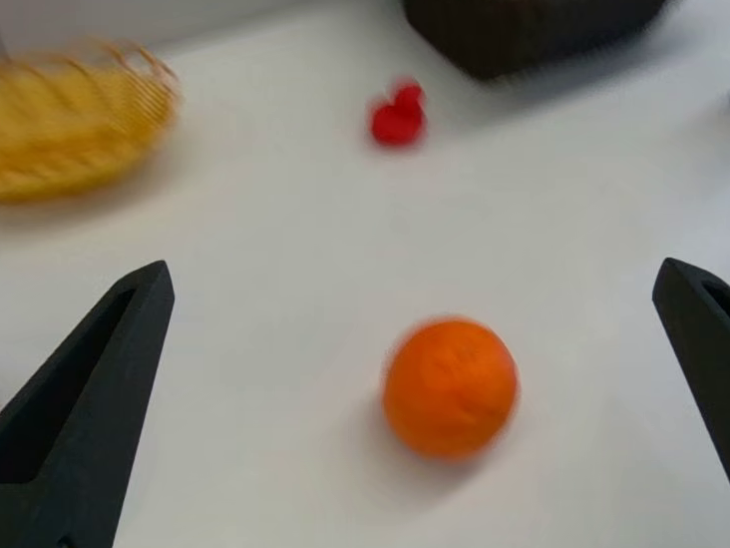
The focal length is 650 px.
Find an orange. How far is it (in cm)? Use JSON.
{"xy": [450, 391], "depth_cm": 32.4}
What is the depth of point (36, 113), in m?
0.463
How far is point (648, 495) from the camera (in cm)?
37.8
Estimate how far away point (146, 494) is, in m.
0.345
